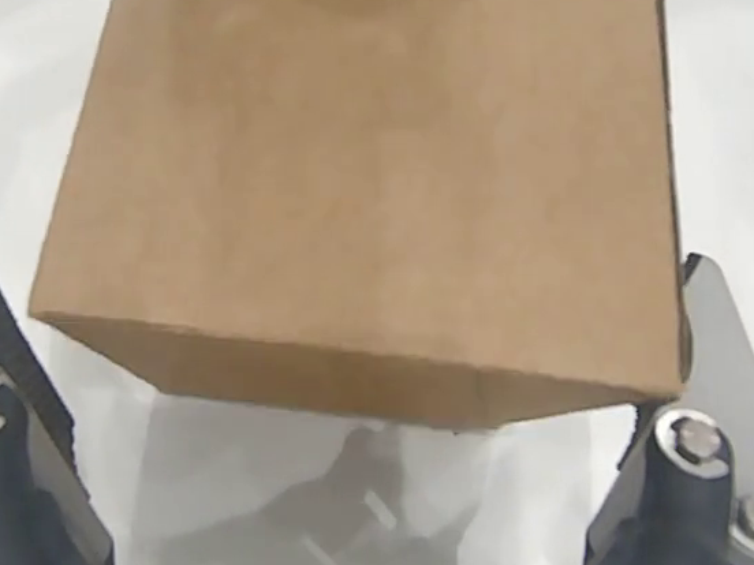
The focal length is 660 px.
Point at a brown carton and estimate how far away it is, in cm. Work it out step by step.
Position in the image: (369, 167)
Opposite edges: (76, 130), (665, 119)
Size in pixels = sqrt((665 - 76)^2 + (130 - 119)^2) = 589 px
Actual size ≈ 8.4 cm
Distance = focal length * actual size / size in pixels = 660 * 8.4 / 589 = 9.4 cm
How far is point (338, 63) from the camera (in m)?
0.10
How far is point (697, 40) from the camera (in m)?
0.23
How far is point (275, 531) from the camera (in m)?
0.14
